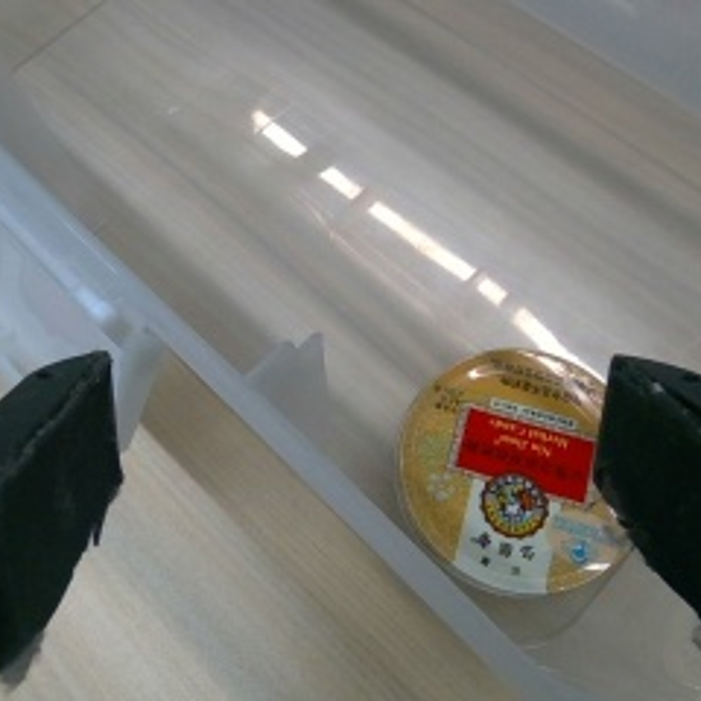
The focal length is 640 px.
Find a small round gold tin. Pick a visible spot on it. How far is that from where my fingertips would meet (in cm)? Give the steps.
Where the fingertips would meet: pixel (349, 387), depth ~ 11.2 cm
Small round gold tin: pixel (515, 468), depth ~ 17.5 cm
Ahead = object depth - fingertip depth = 17.5 - 11.2 = 6.3 cm
Right of the fingertips ~ 5.1 cm
Down from the fingertips ~ 2.6 cm
Total distance = sqrt(ahead**2 + right**2 + down**2) = sqrt(6.3**2 + 5.1**2 + 2.6**2) = 8.5 cm
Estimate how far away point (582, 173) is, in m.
0.239
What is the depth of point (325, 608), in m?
0.194
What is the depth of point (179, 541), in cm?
20.4
